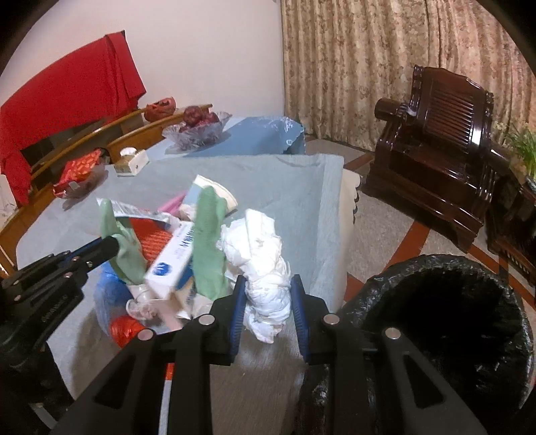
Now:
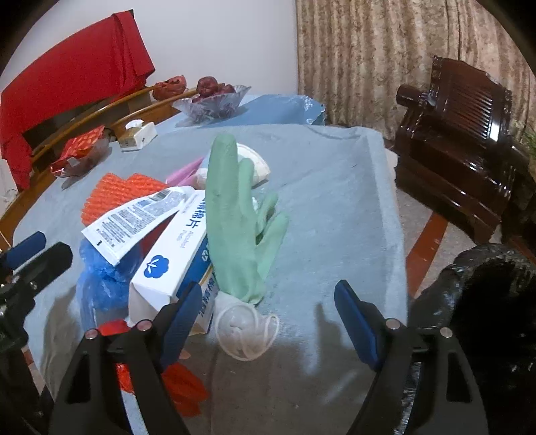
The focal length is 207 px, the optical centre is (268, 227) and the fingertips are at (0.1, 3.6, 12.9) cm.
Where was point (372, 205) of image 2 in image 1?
[313, 226]
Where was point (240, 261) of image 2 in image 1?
[212, 274]
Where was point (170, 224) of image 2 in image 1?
[168, 243]
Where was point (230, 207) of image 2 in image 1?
[209, 238]
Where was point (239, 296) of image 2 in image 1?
[210, 298]
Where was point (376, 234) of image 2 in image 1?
[312, 250]
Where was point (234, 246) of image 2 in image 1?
[209, 265]
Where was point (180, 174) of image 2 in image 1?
[168, 204]
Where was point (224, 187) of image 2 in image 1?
[206, 225]
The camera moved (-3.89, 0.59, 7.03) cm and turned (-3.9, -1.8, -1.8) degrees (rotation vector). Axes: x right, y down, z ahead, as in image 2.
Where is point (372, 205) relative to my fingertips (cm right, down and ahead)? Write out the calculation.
Same point in image 1: (313, 226)
Lens distortion: too large to triangulate
Estimated depth ≈ 19.2 cm
Right of the camera ≈ 10.7 cm
Down from the camera ≈ -2.3 cm
Offset = (right, down, depth) - fingertips = (10.7, -2.3, 19.2) - (0.1, 3.6, 12.9) = (10.6, -5.9, 6.3) cm
Is that point where the fingertips would close? no
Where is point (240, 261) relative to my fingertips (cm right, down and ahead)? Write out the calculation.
Same point in image 1: (212, 274)
Lens distortion: too large to triangulate
Estimated depth ≈ 13.8 cm
Right of the camera = (x - centre x) × depth / focal length = (240 - 268) × 13.8 / 207 = -1.9 cm
Down from the camera = (y - centre y) × depth / focal length = (261 - 227) × 13.8 / 207 = 2.3 cm
Offset = (right, down, depth) - fingertips = (-1.9, 2.3, 13.8) - (0.1, 3.6, 12.9) = (-2.0, -1.3, 0.9) cm
Is that point where the fingertips would close? maybe
